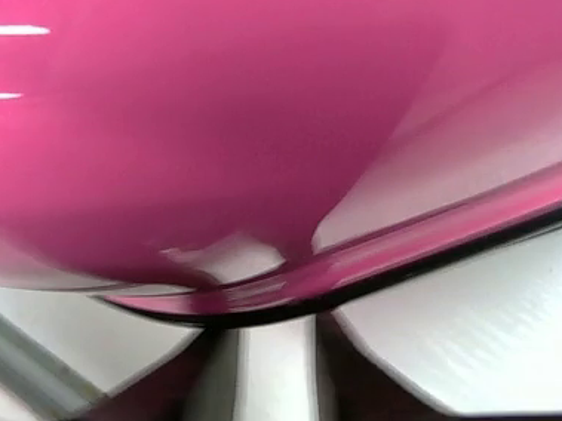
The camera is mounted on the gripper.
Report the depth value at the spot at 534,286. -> It's roughly 23.2 cm from the lens.
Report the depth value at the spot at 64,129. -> It's roughly 6.9 cm from the lens.
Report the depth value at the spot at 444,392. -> It's roughly 23.3 cm from the lens.
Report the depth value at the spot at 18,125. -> It's roughly 6.8 cm from the lens.
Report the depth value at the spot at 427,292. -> It's roughly 23.8 cm from the lens.
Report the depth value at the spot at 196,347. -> It's roughly 10.9 cm from the lens.
